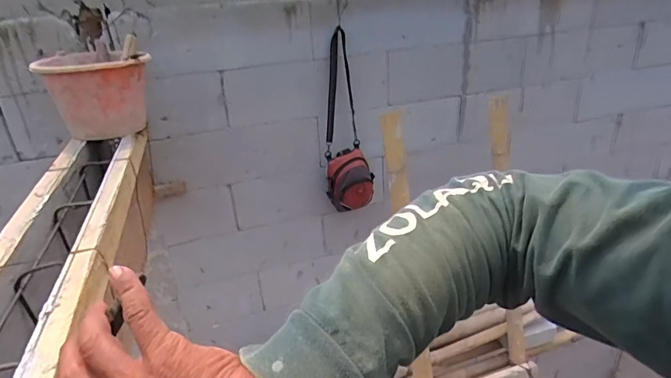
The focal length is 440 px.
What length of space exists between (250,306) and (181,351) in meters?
1.72

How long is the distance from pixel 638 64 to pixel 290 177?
5.802ft

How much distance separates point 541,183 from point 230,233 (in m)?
1.57

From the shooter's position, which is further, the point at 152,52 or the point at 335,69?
the point at 335,69

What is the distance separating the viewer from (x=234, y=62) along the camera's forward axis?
1524mm

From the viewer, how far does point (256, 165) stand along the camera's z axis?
165.3 centimetres

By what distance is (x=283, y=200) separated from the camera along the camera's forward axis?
1.76 metres

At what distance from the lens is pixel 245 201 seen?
1.73 metres

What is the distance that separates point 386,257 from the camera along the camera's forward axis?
11.06 inches

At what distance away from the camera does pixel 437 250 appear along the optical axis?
0.28 m

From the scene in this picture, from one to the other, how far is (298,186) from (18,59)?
3.188ft

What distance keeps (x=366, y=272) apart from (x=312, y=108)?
4.603 feet

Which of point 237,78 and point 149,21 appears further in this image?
point 237,78

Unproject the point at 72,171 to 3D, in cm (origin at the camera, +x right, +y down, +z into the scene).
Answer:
(-61.1, -4.1, 102.3)

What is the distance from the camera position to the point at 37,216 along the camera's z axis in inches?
31.08

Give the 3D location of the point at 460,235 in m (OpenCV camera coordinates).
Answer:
(0.082, 0.030, 0.286)

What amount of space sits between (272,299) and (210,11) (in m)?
1.17

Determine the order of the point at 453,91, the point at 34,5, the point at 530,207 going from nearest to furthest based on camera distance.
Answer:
the point at 530,207 → the point at 34,5 → the point at 453,91

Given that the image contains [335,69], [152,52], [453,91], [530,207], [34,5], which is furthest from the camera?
[453,91]

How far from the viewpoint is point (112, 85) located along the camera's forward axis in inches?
43.47

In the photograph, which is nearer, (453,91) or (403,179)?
(403,179)

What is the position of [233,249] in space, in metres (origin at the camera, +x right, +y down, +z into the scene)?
(-0.415, 0.245, 1.789)

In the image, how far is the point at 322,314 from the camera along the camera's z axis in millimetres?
253
